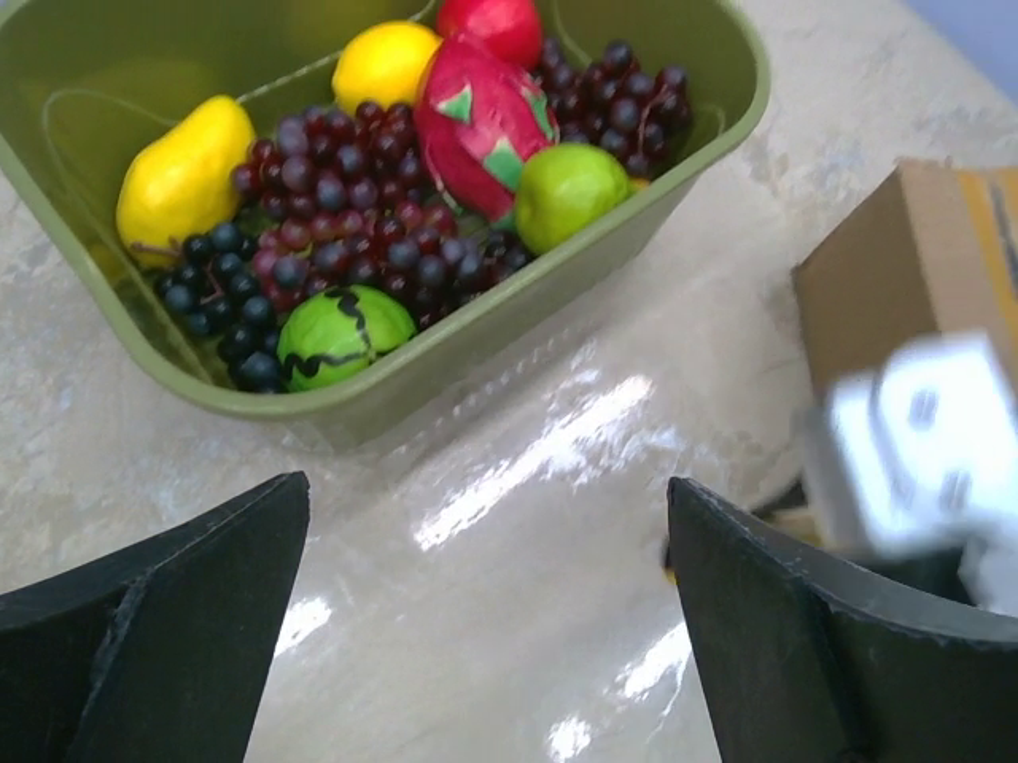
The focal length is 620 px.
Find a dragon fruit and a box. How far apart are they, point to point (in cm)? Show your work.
Dragon fruit: at (482, 115), depth: about 38.8 cm
Box: at (920, 263), depth: about 36.3 cm
Offset in the image plane: about 27.8 cm
Depth offset = 38.8 - 36.3 = 2.5 cm
Straight-line distance = sqrt(offset in the image plane^2 + depth offset^2) = sqrt(27.8^2 + 2.5^2) = 27.9 cm
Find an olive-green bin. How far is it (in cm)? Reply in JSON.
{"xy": [101, 75], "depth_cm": 35.3}
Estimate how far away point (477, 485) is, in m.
0.424
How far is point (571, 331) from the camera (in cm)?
47.1
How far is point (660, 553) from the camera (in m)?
0.424
